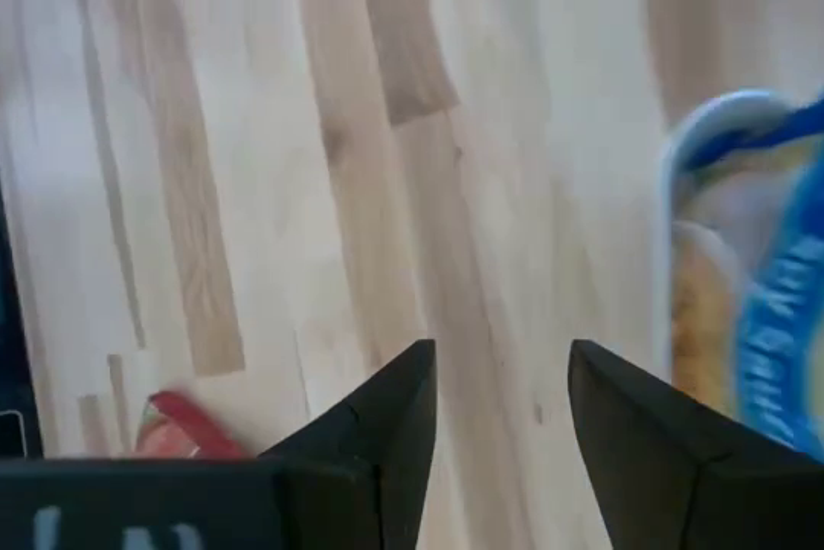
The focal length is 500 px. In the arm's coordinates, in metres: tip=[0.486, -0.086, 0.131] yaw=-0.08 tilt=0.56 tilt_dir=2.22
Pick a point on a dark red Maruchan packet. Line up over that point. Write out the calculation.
Dark red Maruchan packet: pixel (182, 434)
Going straight down, the gripper lands at: (588, 331)
Gap right in the picture ≈ -0.233 m
Gap up in the picture ≈ -0.068 m
Picture right, in the arm's axes = (cos(yaw), sin(yaw)) = (cos(-0.08), sin(-0.08)) = (0.997, -0.080)
Picture up, in the arm's axes = (-sin(yaw), cos(yaw)) = (0.080, 0.997)
Move = gap right * picture right + gap up * picture up = -0.233 * (0.997, -0.080) + (-0.068) * (0.080, 0.997) = (-0.238, -0.049) m
Target = tip + move = (0.486, -0.086) + (-0.238, -0.049) = (0.248, -0.135) m
Distance to move = sqrt((-0.238)^2 + (-0.049)^2) = 0.243 m
Already lined up (within 0.02 m)? 0.243 >= 0.02, so no
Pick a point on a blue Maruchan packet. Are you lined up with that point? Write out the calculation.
Blue Maruchan packet: pixel (806, 223)
Going straight down, the gripper lands at: (588, 331)
Gap right in the picture ≈ 0.087 m
Gap up in the picture ≈ 0.045 m
Picture right, in the arm's axes = (cos(yaw), sin(yaw)) = (cos(-0.08), sin(-0.08)) = (0.997, -0.080)
Picture up, in the arm's axes = (-sin(yaw), cos(yaw)) = (0.080, 0.997)
Move = gap right * picture right + gap up * picture up = 0.087 * (0.997, -0.080) + 0.045 * (0.080, 0.997) = (0.090, 0.038) m
Target = tip + move = (0.486, -0.086) + (0.090, 0.038) = (0.576, -0.048) m
Distance to move = sqrt(0.090^2 + 0.038^2) = 0.098 m
Lined up (within 0.02 m)? 0.098 >= 0.02, so no
